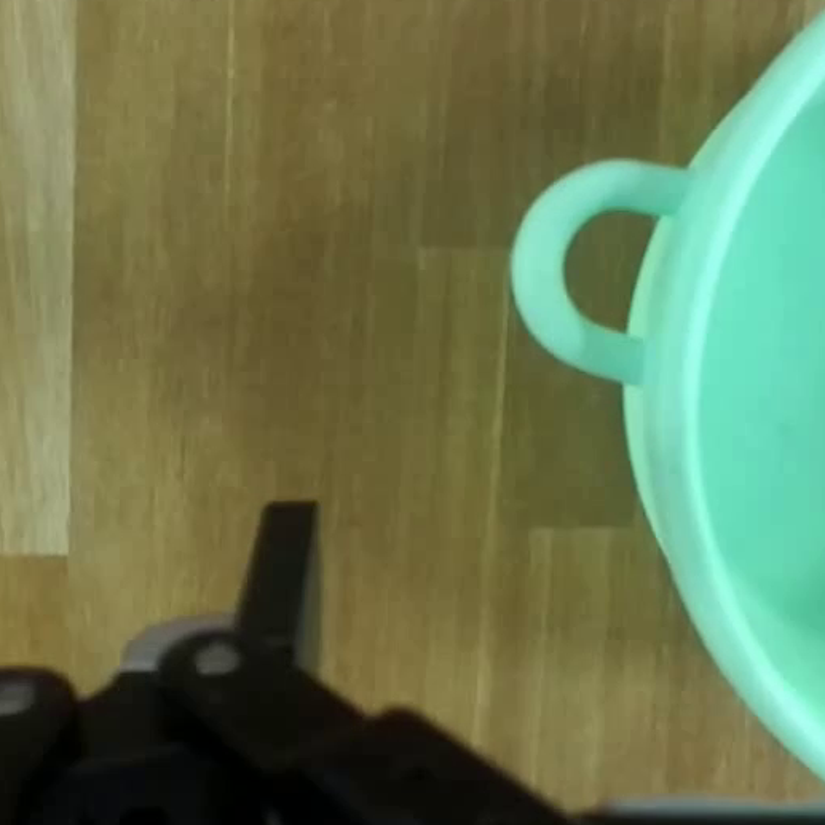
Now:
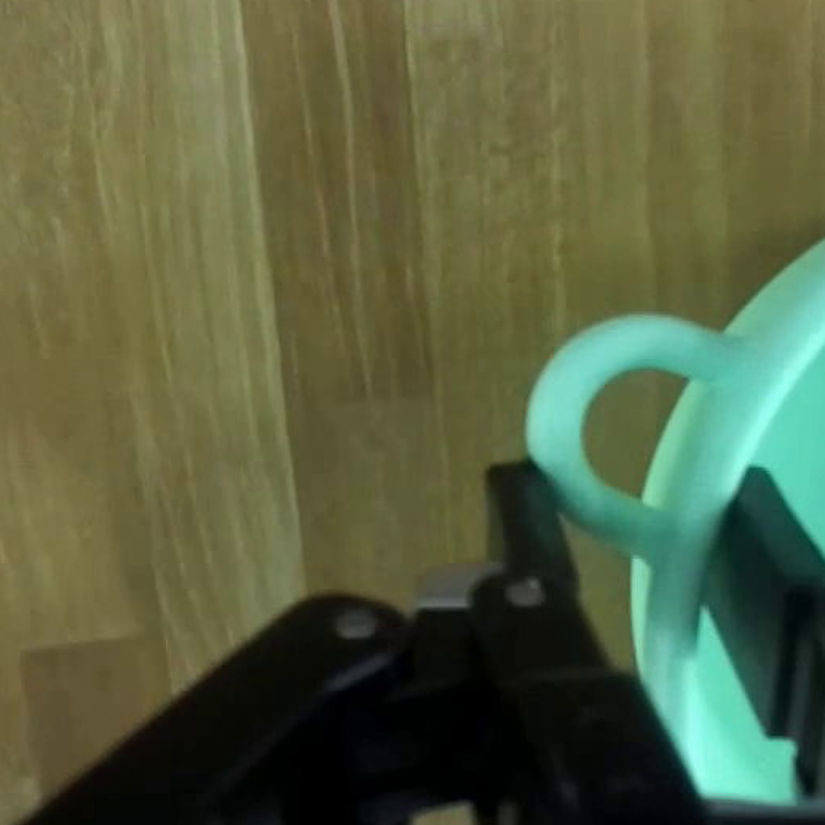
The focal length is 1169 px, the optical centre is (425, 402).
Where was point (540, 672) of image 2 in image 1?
on the gripper
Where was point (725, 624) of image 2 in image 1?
moved
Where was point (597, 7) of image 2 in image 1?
out of view
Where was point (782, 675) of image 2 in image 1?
on the gripper
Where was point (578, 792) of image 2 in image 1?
on the gripper
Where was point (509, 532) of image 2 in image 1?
on the gripper
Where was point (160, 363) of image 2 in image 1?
out of view
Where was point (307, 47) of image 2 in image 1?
out of view
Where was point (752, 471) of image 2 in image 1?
moved
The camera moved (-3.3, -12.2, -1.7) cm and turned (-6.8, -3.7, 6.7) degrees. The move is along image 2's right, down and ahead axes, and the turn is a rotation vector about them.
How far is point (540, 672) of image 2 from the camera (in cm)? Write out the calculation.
Match in image 1: it moves with the camera, so can't triangulate
Estimated depth ≈ 10.6 cm
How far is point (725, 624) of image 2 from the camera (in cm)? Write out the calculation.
Match in image 1: it moved, so can't triangulate
Estimated depth ≈ 16.8 cm
